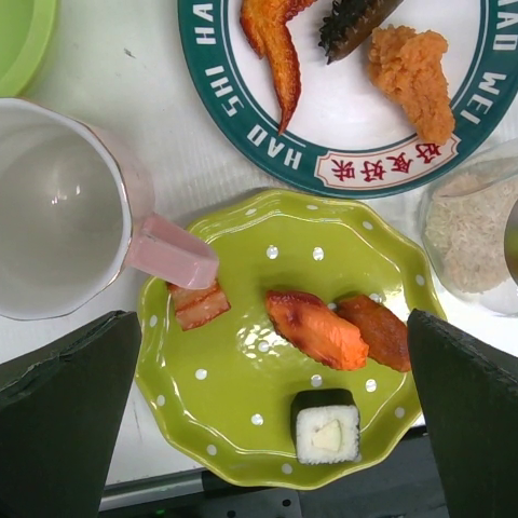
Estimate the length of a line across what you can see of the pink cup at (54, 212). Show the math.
Real span ≈ 7.7 cm
Edge pixels: (33, 103), (73, 310)
Span in the image = √((73 - 33)² + (310 - 103)²) = 211 px
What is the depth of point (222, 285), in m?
0.29
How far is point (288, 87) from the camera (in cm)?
26.1
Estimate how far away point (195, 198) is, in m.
0.29
